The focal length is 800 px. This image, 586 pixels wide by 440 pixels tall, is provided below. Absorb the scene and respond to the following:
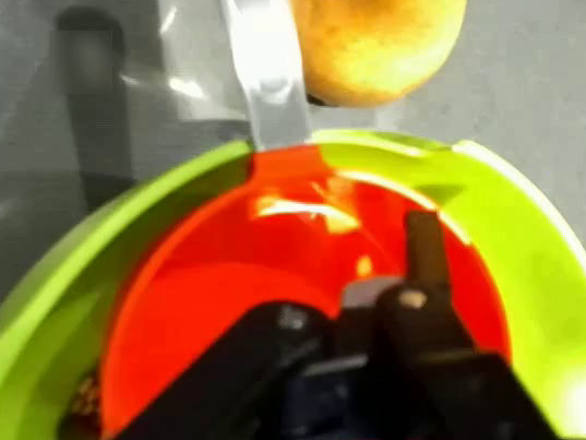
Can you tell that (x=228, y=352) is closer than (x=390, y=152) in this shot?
Yes

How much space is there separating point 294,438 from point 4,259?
0.134 m

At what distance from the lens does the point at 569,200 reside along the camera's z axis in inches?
13.95

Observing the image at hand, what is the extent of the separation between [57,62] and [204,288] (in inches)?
3.56

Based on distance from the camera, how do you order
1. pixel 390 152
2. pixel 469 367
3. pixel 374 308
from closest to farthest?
pixel 469 367 → pixel 374 308 → pixel 390 152

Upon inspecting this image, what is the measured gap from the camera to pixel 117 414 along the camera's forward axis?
16.3cm

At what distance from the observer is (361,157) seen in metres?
0.197

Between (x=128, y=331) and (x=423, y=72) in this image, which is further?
(x=423, y=72)

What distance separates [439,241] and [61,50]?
0.458 feet

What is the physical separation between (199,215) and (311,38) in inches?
3.39

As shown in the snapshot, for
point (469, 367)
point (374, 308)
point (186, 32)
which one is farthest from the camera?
point (186, 32)

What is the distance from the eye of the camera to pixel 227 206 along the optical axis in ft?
0.572

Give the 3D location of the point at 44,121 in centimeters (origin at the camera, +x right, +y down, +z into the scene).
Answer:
(-6.9, -2.8, 23.3)

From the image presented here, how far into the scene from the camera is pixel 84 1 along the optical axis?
0.791 ft

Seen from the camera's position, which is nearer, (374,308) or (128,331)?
(374,308)

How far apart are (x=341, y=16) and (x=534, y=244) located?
0.087 meters

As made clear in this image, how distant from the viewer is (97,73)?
0.242 metres

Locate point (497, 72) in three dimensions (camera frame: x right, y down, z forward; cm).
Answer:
(8.8, -6.3, 33.4)

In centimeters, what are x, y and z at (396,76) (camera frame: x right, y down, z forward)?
(3.1, -4.3, 23.5)

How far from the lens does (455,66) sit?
0.321m

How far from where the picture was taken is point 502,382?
0.314 ft

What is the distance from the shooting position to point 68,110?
237 millimetres

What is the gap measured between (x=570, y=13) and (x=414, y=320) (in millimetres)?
291
